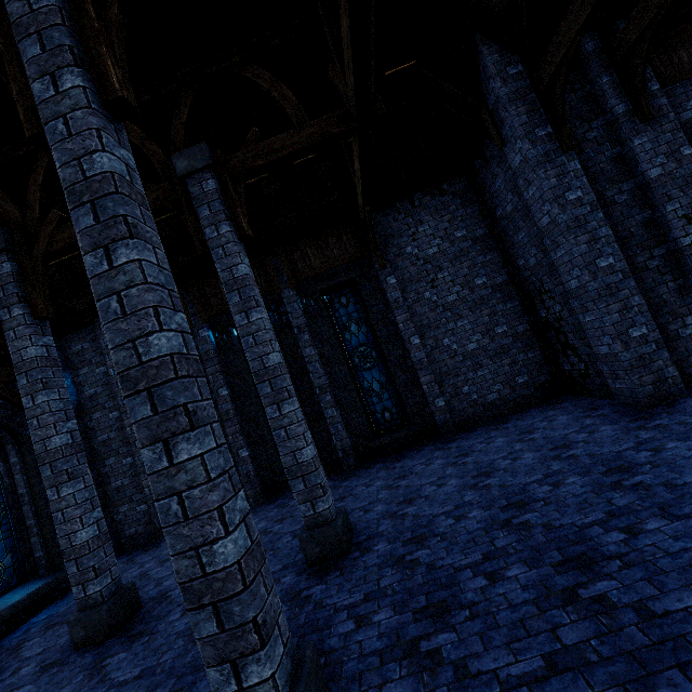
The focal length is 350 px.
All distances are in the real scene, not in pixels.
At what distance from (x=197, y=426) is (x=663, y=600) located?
3.92m

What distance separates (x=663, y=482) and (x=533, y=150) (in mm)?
6387

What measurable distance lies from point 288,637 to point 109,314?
9.70 ft

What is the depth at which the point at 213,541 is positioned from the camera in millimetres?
2518

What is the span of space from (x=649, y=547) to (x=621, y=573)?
462mm

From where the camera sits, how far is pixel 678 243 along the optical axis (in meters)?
6.82

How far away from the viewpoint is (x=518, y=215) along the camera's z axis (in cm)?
889

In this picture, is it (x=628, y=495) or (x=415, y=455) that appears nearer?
(x=628, y=495)

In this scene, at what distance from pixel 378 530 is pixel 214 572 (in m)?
3.86

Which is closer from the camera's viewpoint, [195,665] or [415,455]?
[195,665]

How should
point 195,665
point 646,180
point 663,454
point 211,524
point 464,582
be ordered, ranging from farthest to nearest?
point 646,180, point 663,454, point 195,665, point 464,582, point 211,524

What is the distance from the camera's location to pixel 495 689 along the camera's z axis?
2.54 m

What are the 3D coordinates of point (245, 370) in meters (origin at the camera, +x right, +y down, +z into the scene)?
(-3.13, 0.76, 10.84)

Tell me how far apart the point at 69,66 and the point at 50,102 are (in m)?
0.35

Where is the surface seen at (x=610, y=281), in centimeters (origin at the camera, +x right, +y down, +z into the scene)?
(520, -127, 681)

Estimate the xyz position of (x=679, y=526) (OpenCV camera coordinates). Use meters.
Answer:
(3.31, 1.79, 3.44)

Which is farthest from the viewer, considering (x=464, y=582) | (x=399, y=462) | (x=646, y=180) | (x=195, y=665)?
(x=399, y=462)

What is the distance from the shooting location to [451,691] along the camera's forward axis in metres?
2.65

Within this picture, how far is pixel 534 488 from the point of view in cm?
523

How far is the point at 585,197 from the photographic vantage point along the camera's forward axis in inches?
274

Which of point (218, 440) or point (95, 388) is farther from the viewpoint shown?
point (95, 388)

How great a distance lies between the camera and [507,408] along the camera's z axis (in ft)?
32.6

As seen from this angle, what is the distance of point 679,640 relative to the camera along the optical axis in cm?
241
